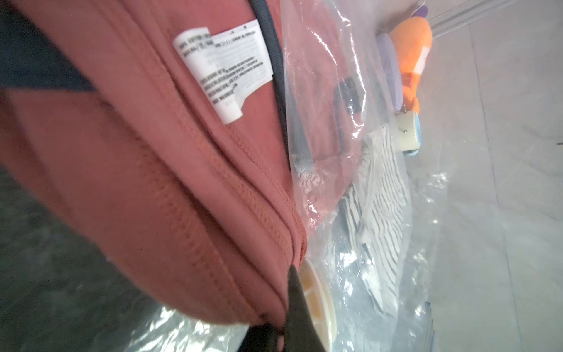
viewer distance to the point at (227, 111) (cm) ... 8.9
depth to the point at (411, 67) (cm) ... 46.8
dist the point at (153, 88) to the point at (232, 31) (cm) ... 6.4
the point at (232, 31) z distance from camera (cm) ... 10.7
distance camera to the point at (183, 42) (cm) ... 7.6
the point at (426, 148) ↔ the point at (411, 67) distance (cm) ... 23.0
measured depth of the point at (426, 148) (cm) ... 57.6
